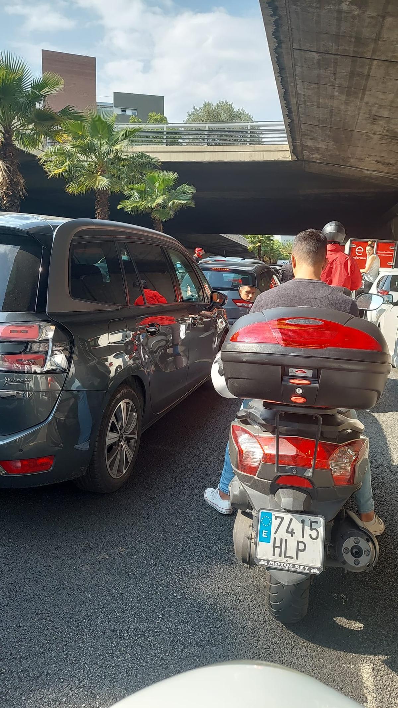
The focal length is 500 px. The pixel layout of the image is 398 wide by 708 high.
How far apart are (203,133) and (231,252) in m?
45.5

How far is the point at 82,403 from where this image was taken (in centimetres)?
300

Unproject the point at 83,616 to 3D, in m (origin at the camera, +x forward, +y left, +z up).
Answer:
(2.33, 0.54, -1.23)

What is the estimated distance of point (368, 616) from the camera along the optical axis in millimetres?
2416

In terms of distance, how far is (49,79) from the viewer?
1394 centimetres

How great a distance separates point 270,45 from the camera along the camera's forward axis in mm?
13664

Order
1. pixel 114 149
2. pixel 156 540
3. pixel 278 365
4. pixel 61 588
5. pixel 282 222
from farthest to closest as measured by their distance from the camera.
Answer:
1. pixel 282 222
2. pixel 114 149
3. pixel 156 540
4. pixel 61 588
5. pixel 278 365

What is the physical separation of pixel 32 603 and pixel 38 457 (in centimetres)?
76

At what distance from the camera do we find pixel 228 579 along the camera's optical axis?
2.65 meters

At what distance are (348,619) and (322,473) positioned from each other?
0.85m

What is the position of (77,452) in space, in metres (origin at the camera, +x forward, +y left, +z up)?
(3.02, 0.74, -0.60)

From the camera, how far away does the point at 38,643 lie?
2.15 meters

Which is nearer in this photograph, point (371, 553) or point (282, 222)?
point (371, 553)

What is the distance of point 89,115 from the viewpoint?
704 inches

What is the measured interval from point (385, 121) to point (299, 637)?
18.3 meters

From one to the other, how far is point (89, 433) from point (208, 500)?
3.15 feet

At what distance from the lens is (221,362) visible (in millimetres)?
2564

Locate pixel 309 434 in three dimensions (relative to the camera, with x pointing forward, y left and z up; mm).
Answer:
(2123, -472, -345)

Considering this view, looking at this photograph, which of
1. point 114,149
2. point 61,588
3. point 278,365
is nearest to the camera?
point 278,365

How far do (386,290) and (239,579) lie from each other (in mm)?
8494

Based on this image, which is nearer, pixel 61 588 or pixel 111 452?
pixel 61 588

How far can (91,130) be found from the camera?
18344mm

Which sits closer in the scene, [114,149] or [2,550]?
[2,550]
